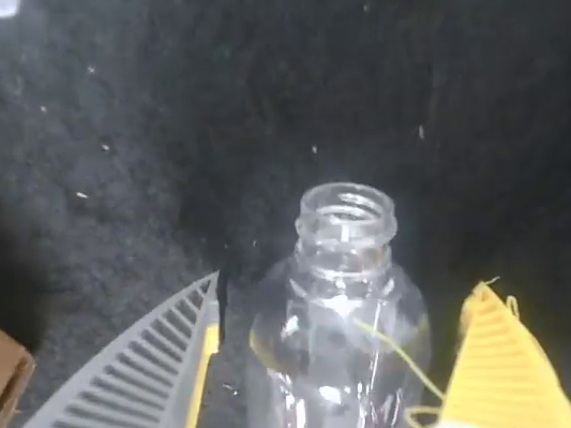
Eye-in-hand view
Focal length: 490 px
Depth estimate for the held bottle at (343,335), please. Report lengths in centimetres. approximately 10.6 centimeters
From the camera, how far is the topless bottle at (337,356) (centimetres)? approximately 10.5 centimeters
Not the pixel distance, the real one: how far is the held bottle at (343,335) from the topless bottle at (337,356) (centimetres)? approximately 0.5 centimeters
